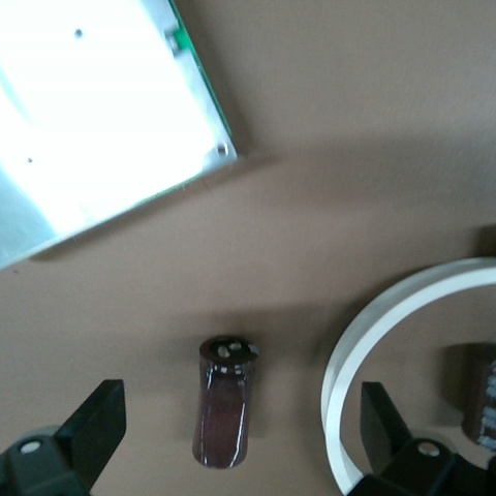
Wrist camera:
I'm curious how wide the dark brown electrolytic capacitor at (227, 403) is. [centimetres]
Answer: 2.5 cm
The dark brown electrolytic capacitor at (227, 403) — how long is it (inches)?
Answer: 2.7 in
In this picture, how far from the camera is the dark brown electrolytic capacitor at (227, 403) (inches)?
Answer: 7.7 in
